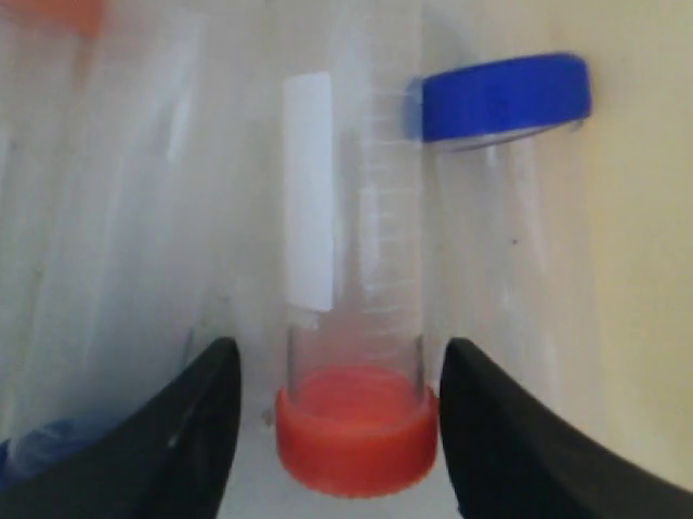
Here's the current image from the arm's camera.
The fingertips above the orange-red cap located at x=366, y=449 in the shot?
Yes.
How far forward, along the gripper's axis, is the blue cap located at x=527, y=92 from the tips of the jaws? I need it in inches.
0.5in from the fingertips.
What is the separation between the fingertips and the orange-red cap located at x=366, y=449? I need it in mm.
My estimate: 18mm.
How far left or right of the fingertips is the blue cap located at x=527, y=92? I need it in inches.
1.5in right, more or less.
